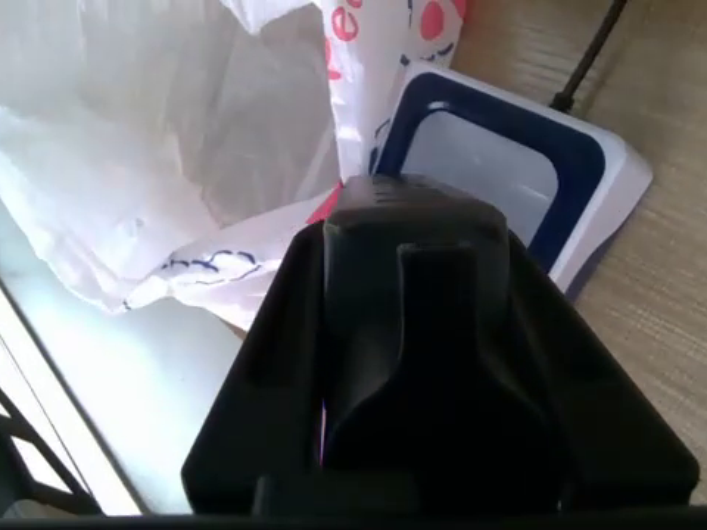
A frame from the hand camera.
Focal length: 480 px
What's the camera depth reading for the point at (538,312)?
[a] 91.4 centimeters
[b] 19.9 centimeters
[c] 42.6 centimeters
[d] 9.3 centimeters
d
What's the camera depth reading for the point at (617,439)?
[a] 13.9 centimeters
[b] 19.9 centimeters
[c] 6.8 centimeters
[d] 9.8 centimeters
c
what is the distance from camera to the point at (258,183) minus the distance to the point at (239,432)
[a] 25.6 centimeters
[b] 38.0 centimeters
a
